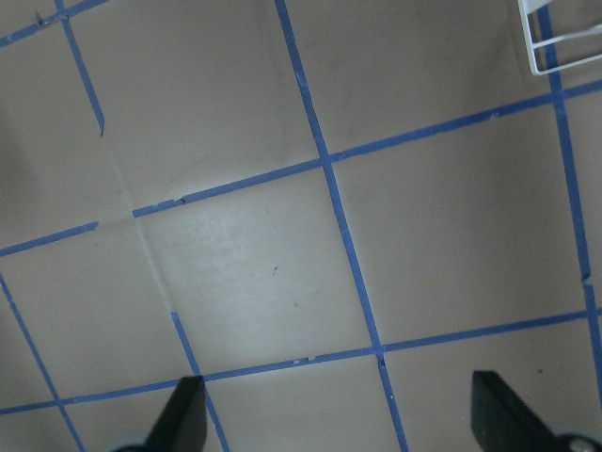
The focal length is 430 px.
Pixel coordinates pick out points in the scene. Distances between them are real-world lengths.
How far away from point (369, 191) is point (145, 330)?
0.35 metres

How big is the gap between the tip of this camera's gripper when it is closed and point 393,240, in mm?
348

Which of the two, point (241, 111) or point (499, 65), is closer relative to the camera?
point (499, 65)

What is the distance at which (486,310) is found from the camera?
49.7cm

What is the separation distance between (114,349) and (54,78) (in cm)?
36.0

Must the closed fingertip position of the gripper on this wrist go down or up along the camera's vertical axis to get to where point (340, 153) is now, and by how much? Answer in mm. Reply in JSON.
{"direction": "up", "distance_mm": 136}

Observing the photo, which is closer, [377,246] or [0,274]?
[377,246]

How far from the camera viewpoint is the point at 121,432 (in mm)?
644

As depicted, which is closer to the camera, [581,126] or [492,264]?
[581,126]

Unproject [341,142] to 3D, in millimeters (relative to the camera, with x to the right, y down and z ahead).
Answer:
(39, -88, 475)

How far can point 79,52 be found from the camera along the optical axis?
49.9cm

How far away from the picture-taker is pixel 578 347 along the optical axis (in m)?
0.49

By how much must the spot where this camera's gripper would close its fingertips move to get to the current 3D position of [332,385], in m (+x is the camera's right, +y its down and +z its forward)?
(0.023, 0.148, 0.399)

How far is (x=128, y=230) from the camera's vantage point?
550mm

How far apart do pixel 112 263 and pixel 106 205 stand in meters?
0.08

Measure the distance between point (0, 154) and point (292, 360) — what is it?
17.96 inches

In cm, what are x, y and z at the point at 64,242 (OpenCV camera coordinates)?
(-31.8, 2.5, 57.1)

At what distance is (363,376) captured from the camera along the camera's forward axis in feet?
1.79

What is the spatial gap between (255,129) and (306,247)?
147 mm

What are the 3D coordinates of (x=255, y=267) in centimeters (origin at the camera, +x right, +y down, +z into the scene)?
(-6.3, 5.5, 53.3)

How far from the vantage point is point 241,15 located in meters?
0.46

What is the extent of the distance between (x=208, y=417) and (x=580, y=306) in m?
0.49

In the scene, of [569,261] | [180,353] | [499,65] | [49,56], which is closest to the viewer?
[499,65]

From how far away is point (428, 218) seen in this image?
1.577 ft

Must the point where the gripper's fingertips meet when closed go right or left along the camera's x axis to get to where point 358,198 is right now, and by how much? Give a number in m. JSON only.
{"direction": "right", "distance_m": 0.048}

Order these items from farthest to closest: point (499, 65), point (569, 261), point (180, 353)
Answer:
1. point (180, 353)
2. point (569, 261)
3. point (499, 65)

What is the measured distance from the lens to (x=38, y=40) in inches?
19.82
